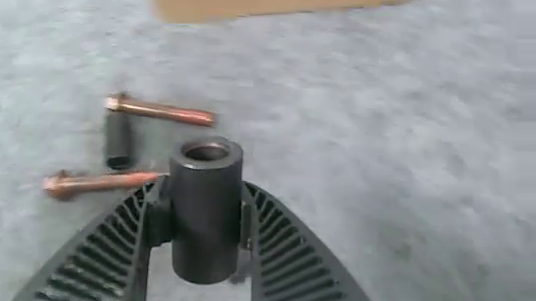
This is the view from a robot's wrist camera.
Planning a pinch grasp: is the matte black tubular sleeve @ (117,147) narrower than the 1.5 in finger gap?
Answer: Yes
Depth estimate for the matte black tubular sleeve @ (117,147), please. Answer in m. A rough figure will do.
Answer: About 0.28 m
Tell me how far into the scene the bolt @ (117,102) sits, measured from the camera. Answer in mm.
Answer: About 299 mm
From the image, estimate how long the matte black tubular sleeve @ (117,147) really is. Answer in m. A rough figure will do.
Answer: About 0.04 m
